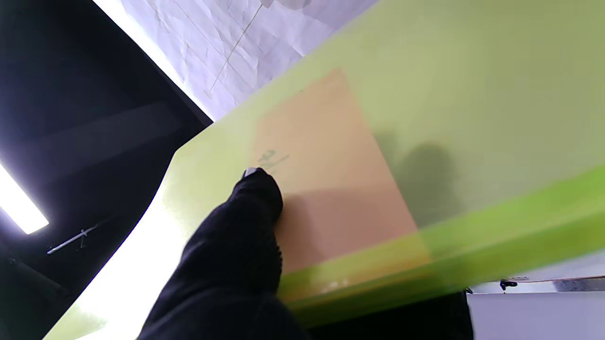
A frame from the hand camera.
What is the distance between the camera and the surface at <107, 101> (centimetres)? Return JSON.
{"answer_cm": 236.9}

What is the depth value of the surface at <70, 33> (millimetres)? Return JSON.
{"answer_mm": 2422}

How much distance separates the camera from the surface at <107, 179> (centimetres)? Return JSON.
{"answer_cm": 208.8}

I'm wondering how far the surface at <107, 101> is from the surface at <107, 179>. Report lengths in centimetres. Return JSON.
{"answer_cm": 80.3}

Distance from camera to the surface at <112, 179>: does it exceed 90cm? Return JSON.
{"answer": true}

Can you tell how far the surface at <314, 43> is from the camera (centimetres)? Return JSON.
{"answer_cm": 58.1}

